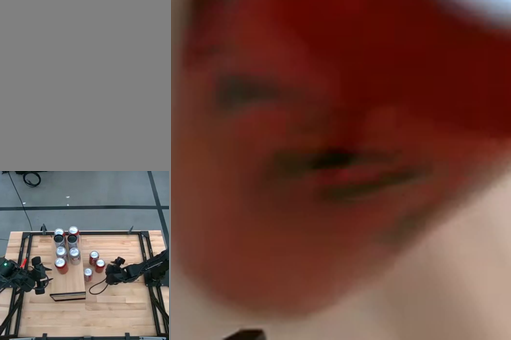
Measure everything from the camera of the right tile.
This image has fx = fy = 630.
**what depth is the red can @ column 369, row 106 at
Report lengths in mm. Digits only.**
88

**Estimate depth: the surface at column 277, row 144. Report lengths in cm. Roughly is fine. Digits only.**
10

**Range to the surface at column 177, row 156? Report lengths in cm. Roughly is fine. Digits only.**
14

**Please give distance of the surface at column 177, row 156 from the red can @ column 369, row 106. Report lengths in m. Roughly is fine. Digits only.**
0.06

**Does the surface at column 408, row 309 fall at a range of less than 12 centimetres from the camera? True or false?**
False.

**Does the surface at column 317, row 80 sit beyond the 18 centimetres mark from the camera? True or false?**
False.

